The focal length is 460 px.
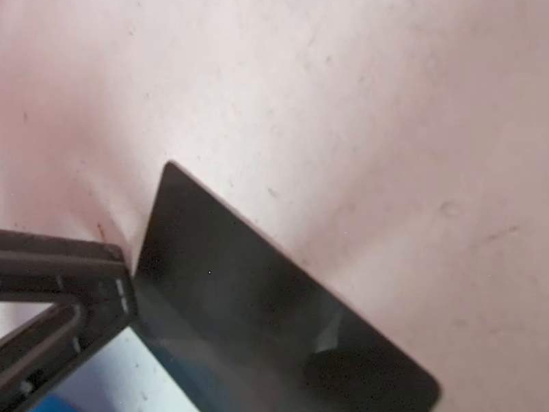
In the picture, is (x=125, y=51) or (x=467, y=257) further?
(x=125, y=51)

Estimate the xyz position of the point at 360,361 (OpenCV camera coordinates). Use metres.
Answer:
(0.017, 0.030, 0.095)

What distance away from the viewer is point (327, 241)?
3.82 inches

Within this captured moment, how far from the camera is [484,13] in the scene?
0.08 metres

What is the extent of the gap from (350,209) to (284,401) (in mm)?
47

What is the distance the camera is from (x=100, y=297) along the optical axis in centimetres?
11.4

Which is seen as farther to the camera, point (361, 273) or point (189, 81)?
point (189, 81)

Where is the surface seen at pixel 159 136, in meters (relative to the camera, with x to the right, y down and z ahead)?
(-0.032, -0.018, 0.126)

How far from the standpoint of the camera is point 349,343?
0.315ft

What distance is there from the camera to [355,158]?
92 millimetres

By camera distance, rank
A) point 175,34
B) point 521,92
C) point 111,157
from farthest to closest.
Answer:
1. point 111,157
2. point 175,34
3. point 521,92

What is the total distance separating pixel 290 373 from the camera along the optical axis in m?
0.11

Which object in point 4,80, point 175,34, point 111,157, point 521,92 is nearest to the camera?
point 521,92

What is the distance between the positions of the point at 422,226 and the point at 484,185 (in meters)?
0.01

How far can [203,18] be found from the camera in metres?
0.11

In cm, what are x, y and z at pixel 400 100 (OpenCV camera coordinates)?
(2.2, -1.8, 8.6)

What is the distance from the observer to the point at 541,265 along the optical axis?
0.07 metres

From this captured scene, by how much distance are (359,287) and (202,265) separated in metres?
0.04

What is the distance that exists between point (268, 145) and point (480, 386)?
6.1cm

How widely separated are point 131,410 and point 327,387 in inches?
3.13

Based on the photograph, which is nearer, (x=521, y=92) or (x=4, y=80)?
(x=521, y=92)

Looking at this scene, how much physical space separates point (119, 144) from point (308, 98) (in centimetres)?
6.7

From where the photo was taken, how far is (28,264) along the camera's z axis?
0.10 m
